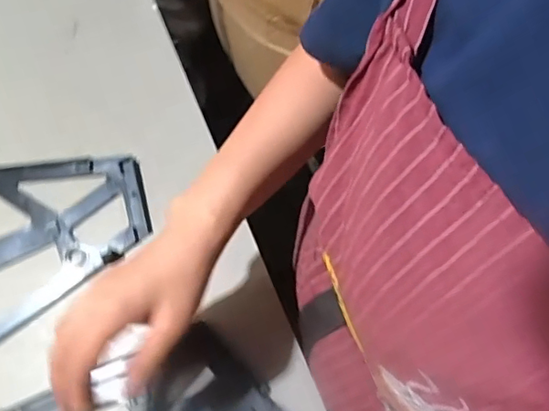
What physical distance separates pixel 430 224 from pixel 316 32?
0.21 meters

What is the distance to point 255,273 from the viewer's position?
53.3cm

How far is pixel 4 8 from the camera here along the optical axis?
0.67m

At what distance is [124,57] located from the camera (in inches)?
28.46

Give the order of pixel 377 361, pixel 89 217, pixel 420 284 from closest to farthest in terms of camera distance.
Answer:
1. pixel 420 284
2. pixel 377 361
3. pixel 89 217

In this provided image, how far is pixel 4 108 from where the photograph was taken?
66.2cm

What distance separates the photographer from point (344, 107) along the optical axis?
0.967 feet

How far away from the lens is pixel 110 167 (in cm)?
56.1

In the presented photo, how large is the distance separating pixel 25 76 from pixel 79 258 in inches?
11.84

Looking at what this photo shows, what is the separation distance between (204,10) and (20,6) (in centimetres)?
41.3

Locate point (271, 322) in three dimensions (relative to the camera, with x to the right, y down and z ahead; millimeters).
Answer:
(-3, 117, 515)

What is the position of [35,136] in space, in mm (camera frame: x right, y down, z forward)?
(-313, -90, 657)

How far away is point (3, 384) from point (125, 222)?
0.19 m

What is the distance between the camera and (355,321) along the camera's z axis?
0.30 metres

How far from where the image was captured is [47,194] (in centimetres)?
55.9

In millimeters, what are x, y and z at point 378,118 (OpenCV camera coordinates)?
(52, -44, 258)

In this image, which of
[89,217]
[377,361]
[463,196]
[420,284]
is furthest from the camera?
[89,217]

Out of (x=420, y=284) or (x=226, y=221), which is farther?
(x=226, y=221)

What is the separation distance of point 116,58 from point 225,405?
0.50m

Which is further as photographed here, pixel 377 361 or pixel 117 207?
pixel 117 207

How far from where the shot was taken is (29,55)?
67.6 centimetres

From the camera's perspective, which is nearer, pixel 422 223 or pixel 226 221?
pixel 422 223
